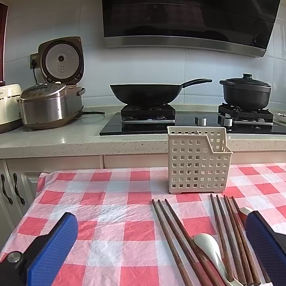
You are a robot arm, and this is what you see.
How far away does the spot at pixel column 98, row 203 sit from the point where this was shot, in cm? Its depth is about 44.5cm.
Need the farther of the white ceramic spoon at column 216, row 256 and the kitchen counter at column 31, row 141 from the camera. the kitchen counter
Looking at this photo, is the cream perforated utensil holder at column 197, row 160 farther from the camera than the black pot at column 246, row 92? No
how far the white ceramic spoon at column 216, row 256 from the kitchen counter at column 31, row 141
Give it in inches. Somewhere around 25.7in.
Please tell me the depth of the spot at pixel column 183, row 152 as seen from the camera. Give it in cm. I'd say 43.7cm.
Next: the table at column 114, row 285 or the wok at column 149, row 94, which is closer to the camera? The table is closest.
